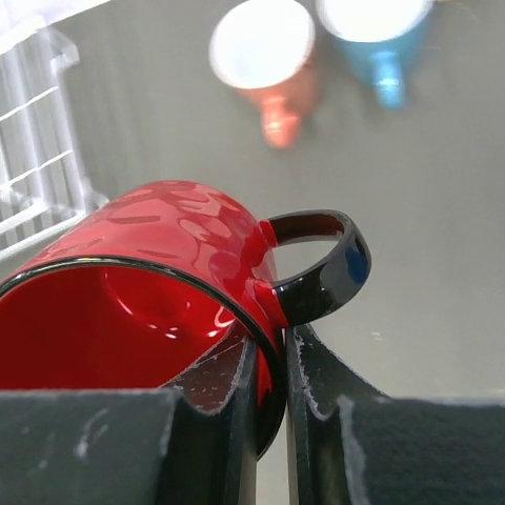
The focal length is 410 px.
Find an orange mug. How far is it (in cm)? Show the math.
Pixel: (262, 55)
Opposite edges: (216, 73), (316, 73)
Apparent span = 316 − 216 = 100 px
Real span ≈ 8.8 cm
Depth = focal length × real span / apparent span = 410 × 8.8 / 100 = 36.1 cm
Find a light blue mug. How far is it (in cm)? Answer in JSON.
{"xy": [380, 34], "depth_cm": 31.2}
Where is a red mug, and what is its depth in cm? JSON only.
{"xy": [166, 268], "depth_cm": 9.5}
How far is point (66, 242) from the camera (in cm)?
10.7
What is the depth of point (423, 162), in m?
0.392
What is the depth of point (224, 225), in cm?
13.2
